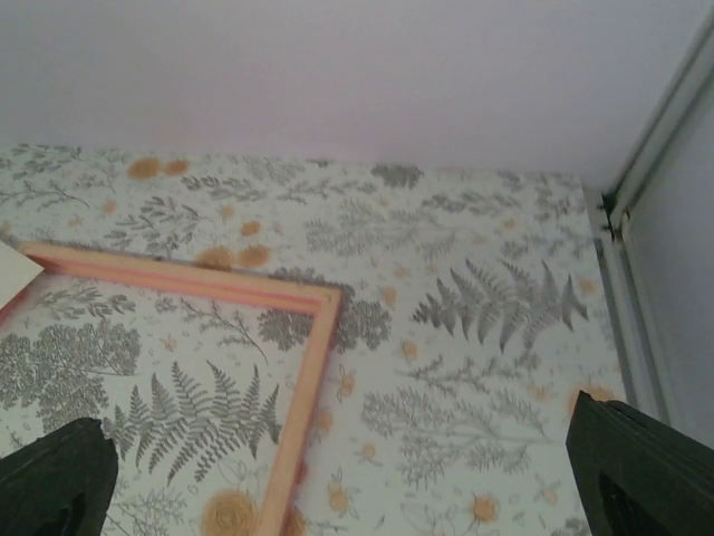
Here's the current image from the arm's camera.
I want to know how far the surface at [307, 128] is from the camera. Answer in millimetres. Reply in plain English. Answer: The camera is separated from the surface at [307, 128] by 530 mm.
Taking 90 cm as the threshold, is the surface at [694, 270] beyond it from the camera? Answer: No
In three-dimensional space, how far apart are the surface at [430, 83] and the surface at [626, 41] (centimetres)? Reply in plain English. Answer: Taking depth into account, the surface at [430, 83] and the surface at [626, 41] are 16.7 cm apart.
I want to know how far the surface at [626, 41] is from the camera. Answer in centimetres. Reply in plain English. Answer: From the viewpoint of this photo, the surface at [626, 41] is 41.8 cm away.
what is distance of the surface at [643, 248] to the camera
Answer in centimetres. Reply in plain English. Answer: Looking through the camera, the surface at [643, 248] is about 49.3 cm away.
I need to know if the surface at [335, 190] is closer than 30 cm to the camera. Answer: No
